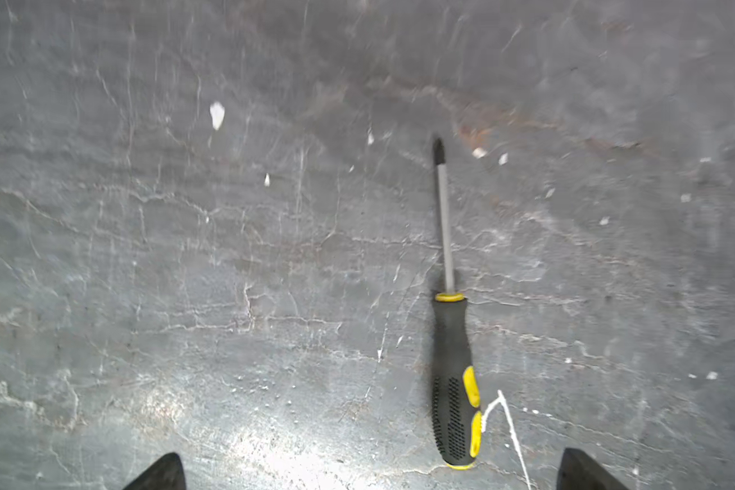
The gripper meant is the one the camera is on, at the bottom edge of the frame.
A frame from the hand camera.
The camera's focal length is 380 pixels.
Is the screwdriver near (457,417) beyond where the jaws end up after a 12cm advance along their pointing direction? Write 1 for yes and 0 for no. 0
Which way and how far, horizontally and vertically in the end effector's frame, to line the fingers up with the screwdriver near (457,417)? Right 0.04m, down 0.06m
